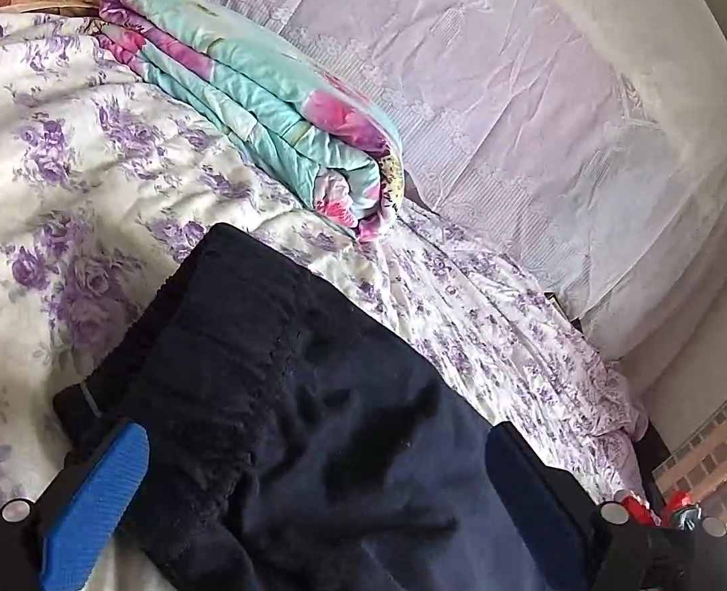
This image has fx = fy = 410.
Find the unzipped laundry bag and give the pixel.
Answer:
unzipped laundry bag not found
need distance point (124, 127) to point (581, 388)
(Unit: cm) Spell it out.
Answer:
one hundred centimetres
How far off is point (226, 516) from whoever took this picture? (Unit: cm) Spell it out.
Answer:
eleven centimetres
